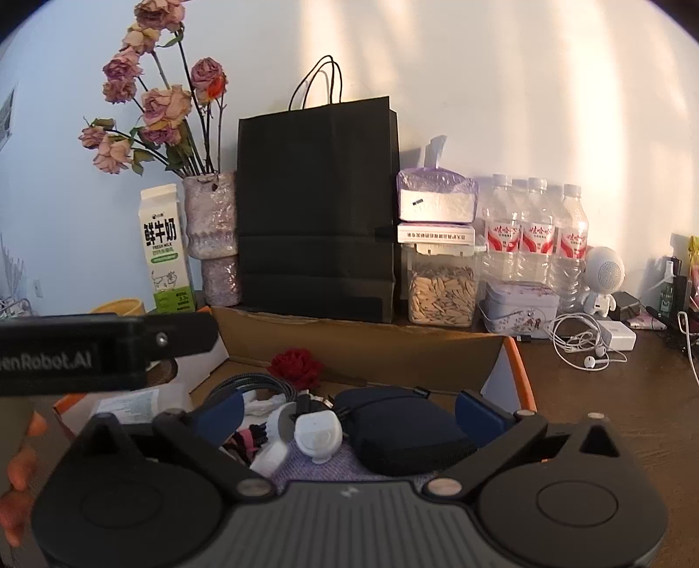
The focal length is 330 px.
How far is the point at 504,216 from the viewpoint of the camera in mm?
466

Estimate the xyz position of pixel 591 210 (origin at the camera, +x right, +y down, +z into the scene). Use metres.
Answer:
(0.430, -0.186, 0.440)

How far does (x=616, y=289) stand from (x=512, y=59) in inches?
17.22

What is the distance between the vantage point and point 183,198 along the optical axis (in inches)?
19.53

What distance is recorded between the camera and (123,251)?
0.738 metres

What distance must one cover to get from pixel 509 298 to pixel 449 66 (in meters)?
0.402

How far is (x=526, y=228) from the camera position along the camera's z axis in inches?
17.76

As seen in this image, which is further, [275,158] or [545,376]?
[275,158]

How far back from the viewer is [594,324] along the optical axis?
39.3 centimetres

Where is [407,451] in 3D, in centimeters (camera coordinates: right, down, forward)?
(2.9, 7.1, 15.7)

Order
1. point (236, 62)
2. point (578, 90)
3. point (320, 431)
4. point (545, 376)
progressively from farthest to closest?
point (236, 62) → point (578, 90) → point (545, 376) → point (320, 431)

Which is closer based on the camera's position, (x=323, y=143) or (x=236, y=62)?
(x=323, y=143)

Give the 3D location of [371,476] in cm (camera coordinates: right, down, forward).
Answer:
(1.0, 8.2, 15.1)

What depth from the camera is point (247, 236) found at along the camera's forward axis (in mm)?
506

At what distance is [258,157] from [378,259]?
25.0 cm

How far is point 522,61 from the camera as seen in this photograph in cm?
37.3

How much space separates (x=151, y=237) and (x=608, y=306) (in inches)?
31.79

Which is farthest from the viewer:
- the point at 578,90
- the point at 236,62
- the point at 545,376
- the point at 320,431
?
the point at 236,62

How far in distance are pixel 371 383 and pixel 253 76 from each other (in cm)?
60.0

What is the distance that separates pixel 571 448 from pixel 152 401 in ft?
0.792

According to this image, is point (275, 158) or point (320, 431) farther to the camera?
point (275, 158)

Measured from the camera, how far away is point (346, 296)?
0.490 meters

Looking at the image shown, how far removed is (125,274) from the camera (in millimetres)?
767
